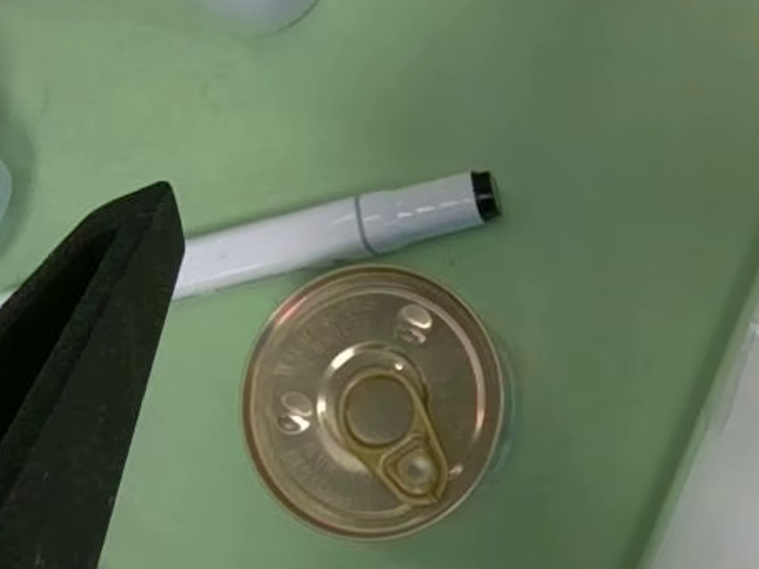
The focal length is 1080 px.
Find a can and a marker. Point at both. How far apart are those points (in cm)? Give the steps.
Can: at (373, 375), depth: about 26.4 cm
Marker: at (365, 225), depth: about 29.1 cm
Gap in the image plane: about 3.8 cm
Depth gap = 29.1 - 26.4 = 2.7 cm
Distance = sqrt(gap in the image plane^2 + depth gap^2) = sqrt(3.8^2 + 2.7^2) = 4.7 cm
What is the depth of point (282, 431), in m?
0.27
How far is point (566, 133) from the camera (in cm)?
30.2
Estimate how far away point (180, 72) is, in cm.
32.7
